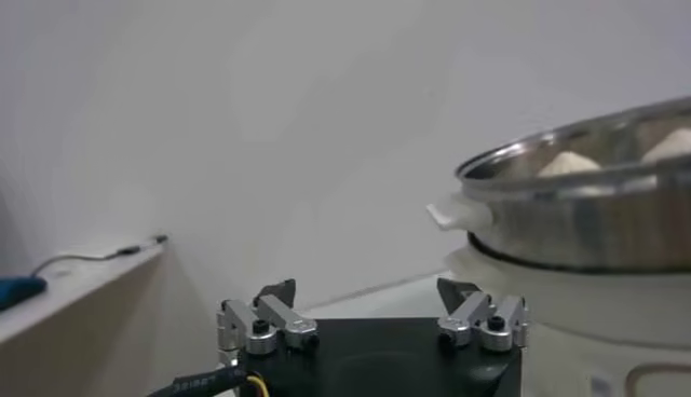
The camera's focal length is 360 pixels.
width (the handle @ (457, 213)) (inches) = 1.8
lens-to-handle @ (457, 213) distance (inches) = 12.5
